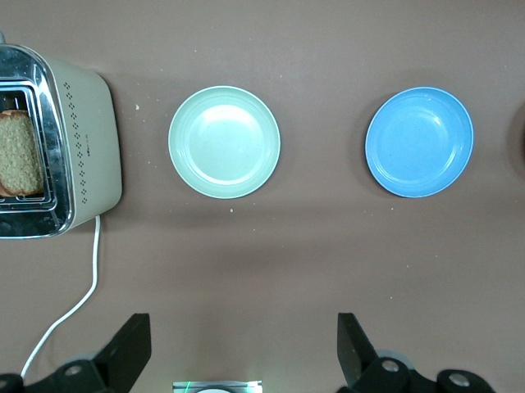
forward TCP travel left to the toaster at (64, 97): 26.6 cm
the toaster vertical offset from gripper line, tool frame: up by 17.4 cm
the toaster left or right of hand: left
